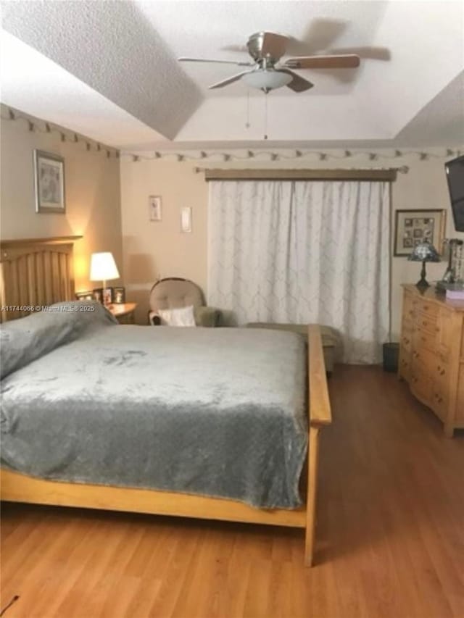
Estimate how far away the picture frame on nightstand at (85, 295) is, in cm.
435.9
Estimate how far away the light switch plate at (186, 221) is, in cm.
537.9
